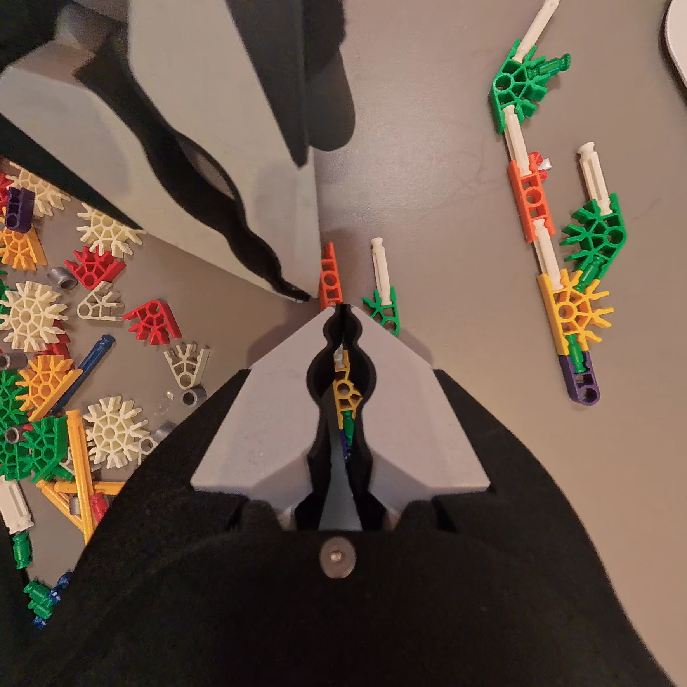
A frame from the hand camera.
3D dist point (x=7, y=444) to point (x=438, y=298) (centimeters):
25
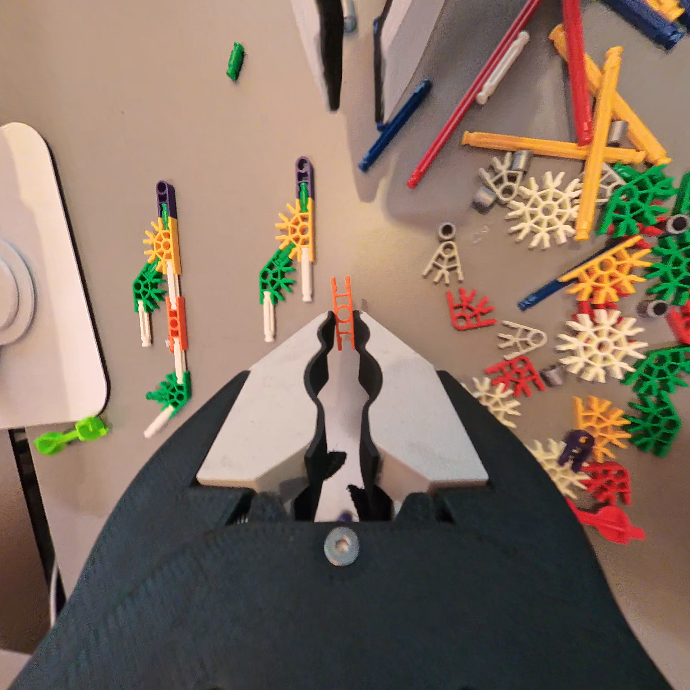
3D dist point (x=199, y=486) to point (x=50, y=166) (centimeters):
29
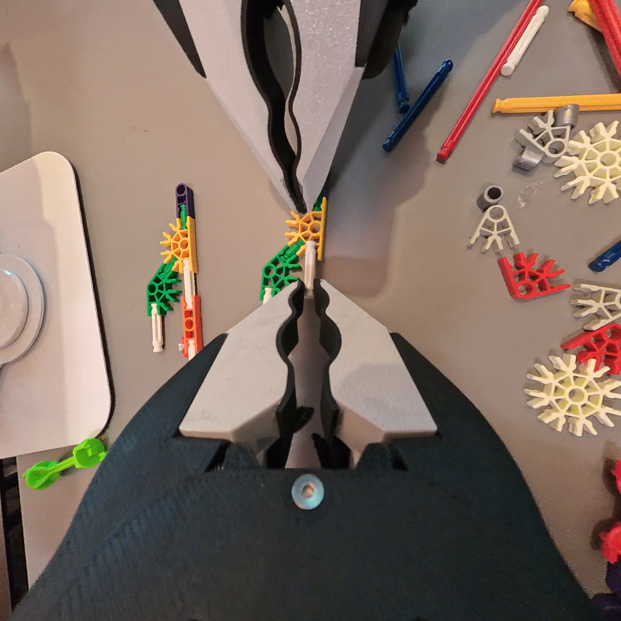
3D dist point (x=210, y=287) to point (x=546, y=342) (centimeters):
20
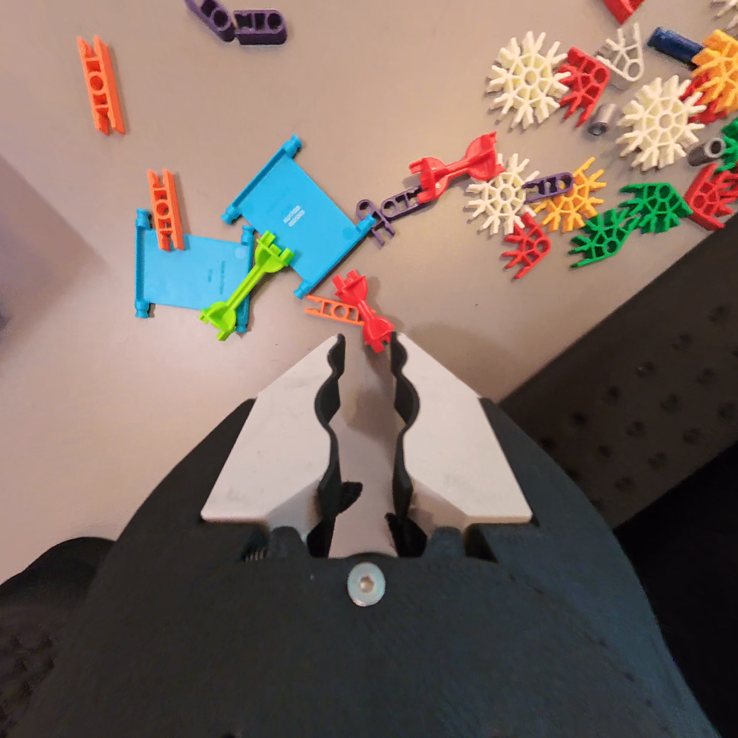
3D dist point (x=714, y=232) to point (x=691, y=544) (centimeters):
16
